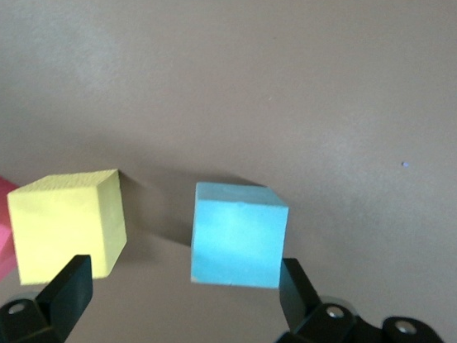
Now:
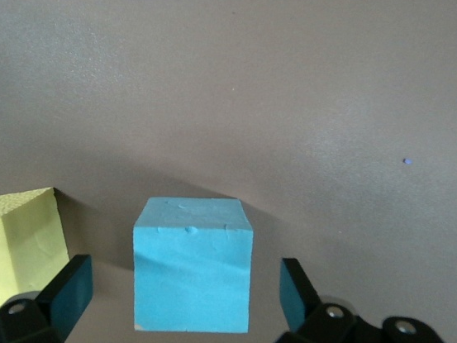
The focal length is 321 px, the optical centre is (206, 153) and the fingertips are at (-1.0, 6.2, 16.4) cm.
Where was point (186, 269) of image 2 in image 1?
[235, 235]
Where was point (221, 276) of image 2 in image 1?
[261, 242]
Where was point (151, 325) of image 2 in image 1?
[204, 277]
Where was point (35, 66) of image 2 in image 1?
[112, 70]
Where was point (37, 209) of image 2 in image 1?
[111, 185]
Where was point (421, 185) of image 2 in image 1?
[414, 184]
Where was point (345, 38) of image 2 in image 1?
[361, 63]
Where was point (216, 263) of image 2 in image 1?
[258, 231]
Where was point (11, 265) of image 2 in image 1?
[100, 225]
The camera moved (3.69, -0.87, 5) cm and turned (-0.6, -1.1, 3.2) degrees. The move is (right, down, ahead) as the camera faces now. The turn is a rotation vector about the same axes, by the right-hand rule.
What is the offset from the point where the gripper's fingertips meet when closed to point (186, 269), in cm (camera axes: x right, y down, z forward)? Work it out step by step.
In image 1: (235, 235)
Lens distortion: small
Corrected for the turn = (235, 235) rotated by (0.6, 1.1, -3.2) degrees = (246, 230)
Disparity in x = 246 - 186 = 60 px
Pixels from centre = 246 - 206 = 40 px
Depth = (focal length * move right - pixels from centre * move ahead) / disparity = (321 * 3.69 - 40 * 5) / 60 = (1184.49 - 200) / 60 = 984.49 / 60 = 16.4 cm
Right of the camera = (x - centre x) * depth / focal length = (186 - 206) * 16.4 / 321 = -1.0 cm
Down from the camera = (y - centre y) * depth / focal length = (269 - 153) * 16.4 / 321 = 5.9 cm
Offset = (right, down, depth) - fingertips = (-1.0, 5.9, 16.4) - (-1.0, 6.2, 16.4) = (0.0, -0.3, 0.0) cm
Would the fingertips close on that exact spot? yes
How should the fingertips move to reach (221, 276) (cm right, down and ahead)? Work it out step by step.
In image 1: (261, 242)
Lens distortion: small
Corrected for the turn = (261, 242) rotated by (0.6, 1.1, -3.2) degrees = (272, 235)
Disparity in x = 272 - 221 = 51 px
Pixels from centre = 272 - 206 = 66 px
Depth = (focal length * move right - pixels from centre * move ahead) / disparity = (321 * 3.69 - 66 * 5) / 51 = (1184.49 - 330) / 51 = 854.49 / 51 = 16.8 cm
Right of the camera = (x - centre x) * depth / focal length = (221 - 206) * 16.8 / 321 = 0.8 cm
Down from the camera = (y - centre y) * depth / focal length = (276 - 153) * 16.8 / 321 = 6.4 cm
Offset = (right, down, depth) - fingertips = (0.8, 6.4, 16.8) - (-1.0, 6.2, 16.4) = (1.8, 0.2, 0.4) cm
Would the fingertips close on that exact spot? yes
